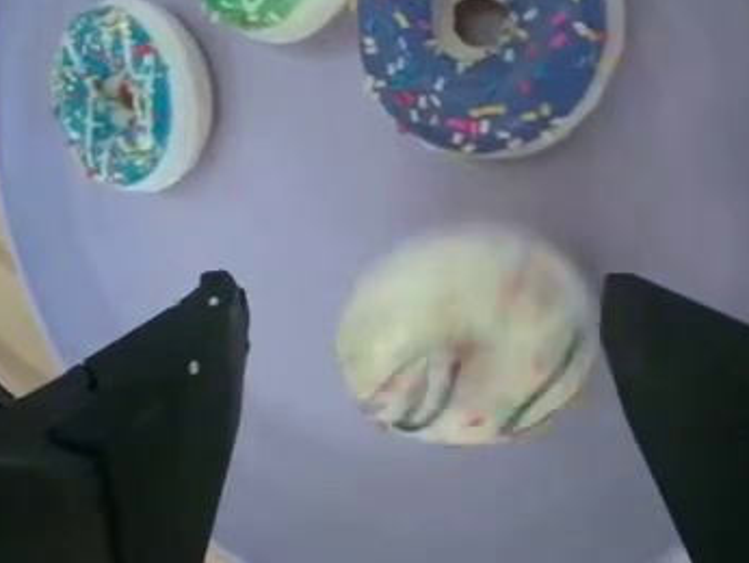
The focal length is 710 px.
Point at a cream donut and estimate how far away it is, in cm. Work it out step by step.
Pixel: (466, 334)
Edges: (459, 226), (474, 444)
Apparent span = √((474 − 459)² + (444 − 226)²) = 219 px
Actual span ≈ 4.2 cm
Distance from the camera = focal length × actual span ÷ apparent span = 710 × 4.2 ÷ 219 = 13.6 cm
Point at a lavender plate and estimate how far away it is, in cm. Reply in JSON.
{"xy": [682, 219], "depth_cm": 11.7}
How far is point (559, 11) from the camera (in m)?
0.114
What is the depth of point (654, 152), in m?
0.117
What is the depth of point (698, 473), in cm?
8.2
